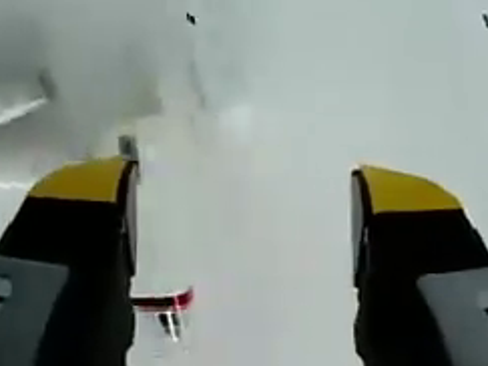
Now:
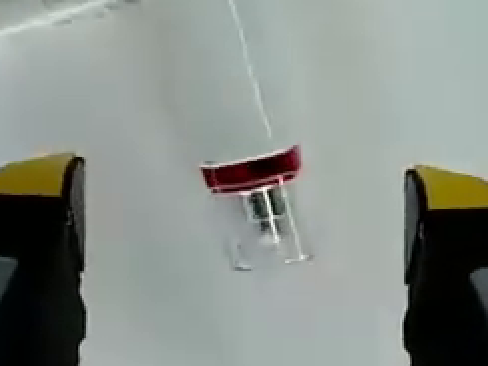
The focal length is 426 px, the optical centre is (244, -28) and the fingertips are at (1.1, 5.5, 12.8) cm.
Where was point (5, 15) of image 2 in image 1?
[5, 174]
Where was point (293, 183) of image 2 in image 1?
[189, 309]
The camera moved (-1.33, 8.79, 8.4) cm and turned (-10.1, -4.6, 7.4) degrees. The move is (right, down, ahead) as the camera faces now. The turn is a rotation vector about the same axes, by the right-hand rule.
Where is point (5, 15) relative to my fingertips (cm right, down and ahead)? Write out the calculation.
Match in image 1: (5, 174)
Lens distortion: too large to triangulate
Depth by eye ≈ 17.1 cm
Right of the camera ≈ -10.9 cm
Down from the camera ≈ 1.9 cm
Offset = (right, down, depth) − fingertips = (-10.9, 1.9, 17.1) − (1.1, 5.5, 12.8) = (-12.0, -3.6, 4.3) cm
Between the fingers? no
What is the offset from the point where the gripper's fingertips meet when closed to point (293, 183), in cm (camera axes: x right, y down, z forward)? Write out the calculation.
Match in image 1: (189, 309)
Lens distortion: too large to triangulate
Depth by eye ≈ 17.2 cm
Right of the camera ≈ 2.1 cm
Down from the camera ≈ 9.3 cm
Offset = (right, down, depth) − fingertips = (2.1, 9.3, 17.2) − (1.1, 5.5, 12.8) = (1.0, 3.8, 4.4) cm
Between the fingers? no
